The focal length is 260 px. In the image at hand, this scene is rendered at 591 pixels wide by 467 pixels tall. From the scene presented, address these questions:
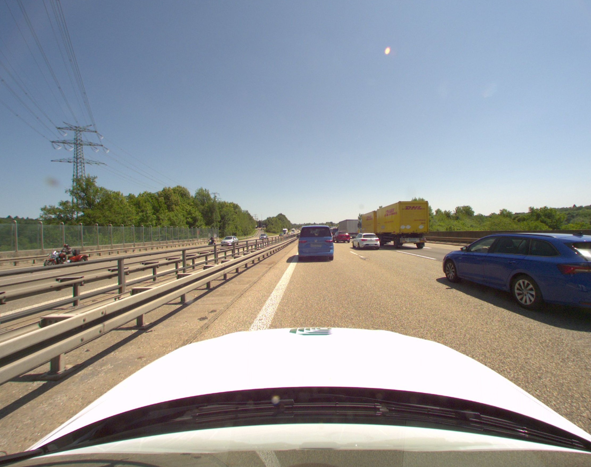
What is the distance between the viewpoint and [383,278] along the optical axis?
26.6 feet

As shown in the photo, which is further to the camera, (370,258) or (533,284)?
(370,258)

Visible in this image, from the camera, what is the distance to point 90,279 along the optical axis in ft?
19.2

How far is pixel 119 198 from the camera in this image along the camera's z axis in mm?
67733

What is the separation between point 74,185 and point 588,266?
3033 inches

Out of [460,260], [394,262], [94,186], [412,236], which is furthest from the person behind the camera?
[94,186]

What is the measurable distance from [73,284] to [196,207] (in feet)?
215

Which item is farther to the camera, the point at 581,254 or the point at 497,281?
the point at 497,281

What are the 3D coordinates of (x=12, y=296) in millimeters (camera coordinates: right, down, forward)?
(-4472, 984, 4321)

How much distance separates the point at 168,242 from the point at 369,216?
110ft

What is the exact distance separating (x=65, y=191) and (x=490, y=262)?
72.5 m

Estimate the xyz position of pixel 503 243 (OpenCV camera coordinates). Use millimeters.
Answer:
(4696, 219, 5610)

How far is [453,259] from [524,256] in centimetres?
262

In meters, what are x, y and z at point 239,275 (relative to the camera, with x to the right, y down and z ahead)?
(-1.87, 1.38, 8.80)

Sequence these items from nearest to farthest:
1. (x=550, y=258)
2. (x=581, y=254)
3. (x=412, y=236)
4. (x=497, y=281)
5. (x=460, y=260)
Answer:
(x=581, y=254) < (x=550, y=258) < (x=497, y=281) < (x=460, y=260) < (x=412, y=236)

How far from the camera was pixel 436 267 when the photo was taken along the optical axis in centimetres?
1026

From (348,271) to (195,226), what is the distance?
5863cm

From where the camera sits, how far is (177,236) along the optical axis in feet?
158

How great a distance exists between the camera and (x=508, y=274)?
5.20 meters

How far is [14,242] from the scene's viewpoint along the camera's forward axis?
875 inches

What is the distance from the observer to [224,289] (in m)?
6.64

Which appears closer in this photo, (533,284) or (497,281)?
(533,284)

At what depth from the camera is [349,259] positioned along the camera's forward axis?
45.8ft
